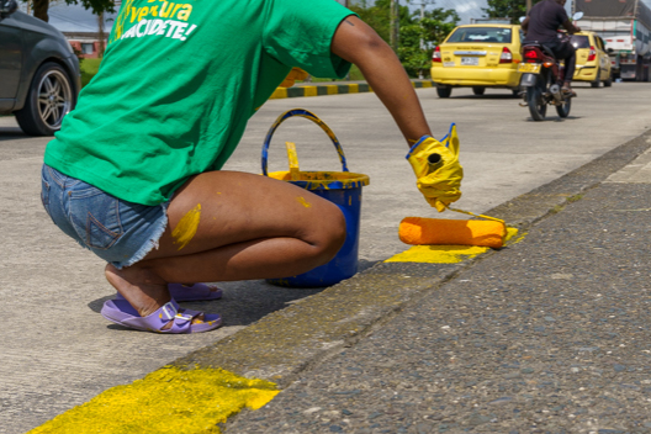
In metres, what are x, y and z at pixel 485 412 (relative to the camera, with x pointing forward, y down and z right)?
(2.19, 0.41, 0.34)

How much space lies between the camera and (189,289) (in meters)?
3.46

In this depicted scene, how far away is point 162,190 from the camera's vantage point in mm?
2874

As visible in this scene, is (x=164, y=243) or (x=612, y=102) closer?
(x=164, y=243)

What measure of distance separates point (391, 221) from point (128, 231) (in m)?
2.29

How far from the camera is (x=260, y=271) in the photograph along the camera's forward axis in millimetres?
3108

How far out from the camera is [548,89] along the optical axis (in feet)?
42.6

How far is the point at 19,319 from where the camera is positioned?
321 cm

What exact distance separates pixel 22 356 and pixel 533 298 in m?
1.47

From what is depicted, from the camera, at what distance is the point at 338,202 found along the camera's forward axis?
11.3 ft

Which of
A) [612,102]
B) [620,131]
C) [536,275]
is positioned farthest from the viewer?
[612,102]

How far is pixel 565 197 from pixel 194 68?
3085mm

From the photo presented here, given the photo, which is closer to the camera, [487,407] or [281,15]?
[487,407]

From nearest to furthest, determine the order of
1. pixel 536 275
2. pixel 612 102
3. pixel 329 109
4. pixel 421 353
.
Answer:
pixel 421 353
pixel 536 275
pixel 329 109
pixel 612 102

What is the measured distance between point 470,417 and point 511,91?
21883mm

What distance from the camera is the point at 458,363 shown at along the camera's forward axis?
8.30 feet

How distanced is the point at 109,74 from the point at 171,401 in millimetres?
1078

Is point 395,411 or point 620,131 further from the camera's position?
point 620,131

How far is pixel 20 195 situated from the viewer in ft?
19.1

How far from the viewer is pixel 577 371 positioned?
242 cm

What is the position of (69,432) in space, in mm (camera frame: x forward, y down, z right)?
(2178, 435, -517)

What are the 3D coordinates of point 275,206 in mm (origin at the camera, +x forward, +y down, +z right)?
(3036, -31, -143)

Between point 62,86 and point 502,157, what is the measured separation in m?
4.34
